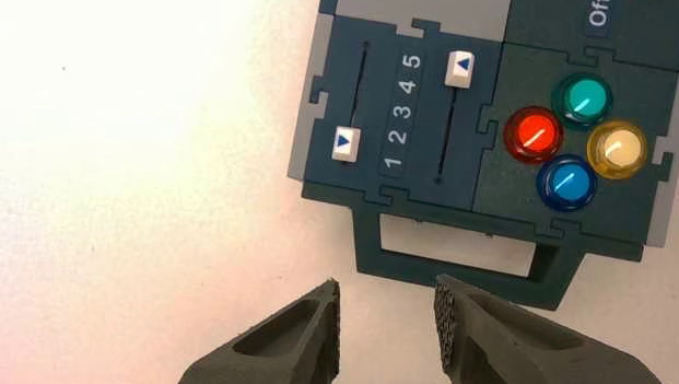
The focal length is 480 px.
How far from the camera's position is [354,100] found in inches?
11.28

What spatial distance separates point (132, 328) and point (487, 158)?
30.9 cm

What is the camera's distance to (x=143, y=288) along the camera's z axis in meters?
0.389

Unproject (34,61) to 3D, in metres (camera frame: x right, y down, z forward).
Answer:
(-0.254, -0.109, 0.408)

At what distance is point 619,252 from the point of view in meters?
0.264

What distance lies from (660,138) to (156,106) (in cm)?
35.9

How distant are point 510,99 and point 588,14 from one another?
2.60 inches

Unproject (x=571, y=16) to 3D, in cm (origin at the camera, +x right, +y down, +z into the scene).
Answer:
(13.5, -10.2, 27.3)

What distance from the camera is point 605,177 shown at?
267mm

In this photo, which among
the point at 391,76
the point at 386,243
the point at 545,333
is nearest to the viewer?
the point at 545,333

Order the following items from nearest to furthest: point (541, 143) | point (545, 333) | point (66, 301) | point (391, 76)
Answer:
point (545, 333) < point (541, 143) < point (391, 76) < point (66, 301)

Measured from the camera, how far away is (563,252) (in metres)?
0.268

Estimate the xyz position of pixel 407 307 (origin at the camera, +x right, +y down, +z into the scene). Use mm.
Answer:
(53, 90, 362)

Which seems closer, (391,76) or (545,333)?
(545,333)

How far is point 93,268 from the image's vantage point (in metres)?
0.395

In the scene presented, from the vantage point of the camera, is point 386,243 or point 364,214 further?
point 386,243

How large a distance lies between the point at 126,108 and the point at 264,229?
15.1 centimetres

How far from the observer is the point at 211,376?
0.078 meters

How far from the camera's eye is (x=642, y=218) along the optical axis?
0.263 m

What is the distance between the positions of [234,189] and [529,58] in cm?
23.5

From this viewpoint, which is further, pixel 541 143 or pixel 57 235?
pixel 57 235

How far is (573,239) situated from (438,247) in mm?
112

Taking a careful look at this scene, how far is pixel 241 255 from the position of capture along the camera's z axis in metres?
0.381
